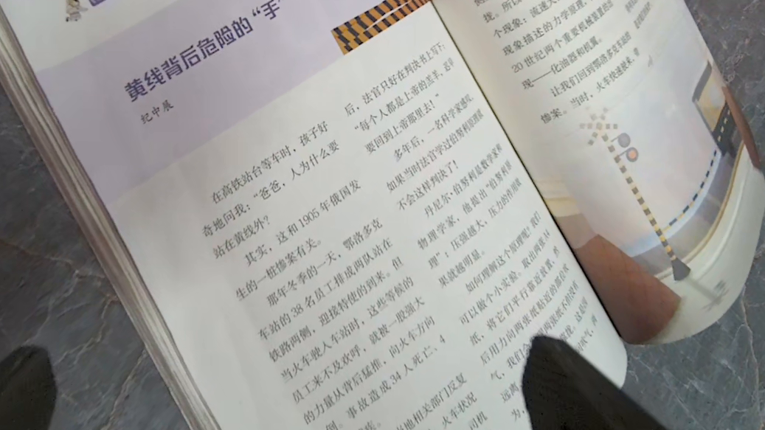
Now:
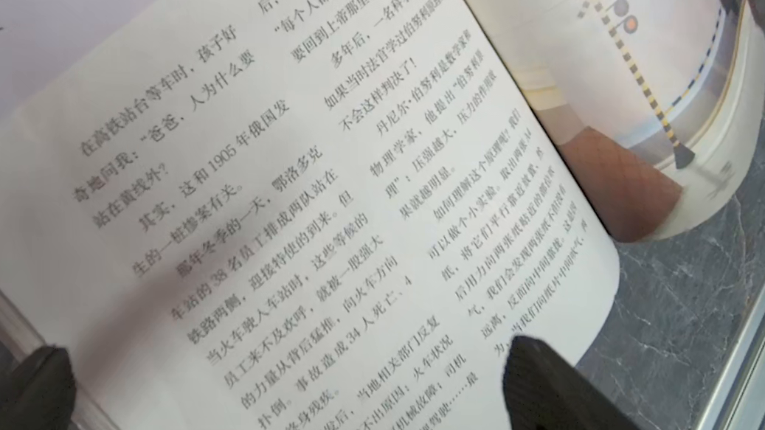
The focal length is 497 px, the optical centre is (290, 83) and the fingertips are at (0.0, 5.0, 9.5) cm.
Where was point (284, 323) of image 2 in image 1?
[343, 357]
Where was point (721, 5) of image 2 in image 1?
[716, 147]
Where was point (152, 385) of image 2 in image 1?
[239, 387]
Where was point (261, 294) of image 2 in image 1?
[327, 330]
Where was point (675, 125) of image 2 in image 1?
[672, 242]
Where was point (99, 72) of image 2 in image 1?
[231, 144]
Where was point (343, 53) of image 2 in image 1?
[403, 151]
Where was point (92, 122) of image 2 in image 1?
[222, 179]
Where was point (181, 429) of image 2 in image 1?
[257, 429]
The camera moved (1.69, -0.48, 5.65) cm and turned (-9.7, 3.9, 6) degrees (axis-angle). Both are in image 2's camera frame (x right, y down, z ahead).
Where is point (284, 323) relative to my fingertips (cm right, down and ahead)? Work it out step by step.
Match in image 1: (343, 357)
Lens distortion: small
With the camera's turn undone = (343, 357) rotated by (9.7, -3.9, -6) degrees = (328, 250)
Shift in y = 250 − 323 = -73 px
Pixels from centre = 250 − 83 = 167 px
Depth = (focal length × move down − pixels from centre × move ahead) / shift = (497 × (-0.48) − 167 × 5.65) / (-73) = (-238.56 − 943.55) / (-73) = -1182.11 / (-73) = 16.2 cm
Right of the camera ≈ -0.2 cm
Down from the camera ≈ 7.3 cm
From the fingertips = (right, down, depth) − fingertips = (-0.2, 7.3, 16.2) − (0.0, 5.0, 9.5) = (-0.2, 2.3, 6.7) cm
Between the fingers? no
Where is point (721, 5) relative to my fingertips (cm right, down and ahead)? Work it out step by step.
Match in image 1: (716, 147)
Lens distortion: small
With the camera's turn undone = (716, 147) rotated by (9.7, -3.9, -6) degrees = (660, 21)
Shift in x = 660 − 721 = -61 px
Pixels from centre = 660 − 290 = 370 px
Depth = (focal length × move right − pixels from centre × move ahead) / shift = (497 × 1.69 − 370 × 5.65) / (-61) = (839.93 − 2090.5) / (-61) = -1250.57 / (-61) = 20.5 cm
Right of the camera ≈ 17.9 cm
Down from the camera ≈ -3.0 cm
From the fingertips = (right, down, depth) − fingertips = (17.9, -3.0, 20.5) − (0.0, 5.0, 9.5) = (17.9, -8.0, 11.0) cm
Between the fingers? no
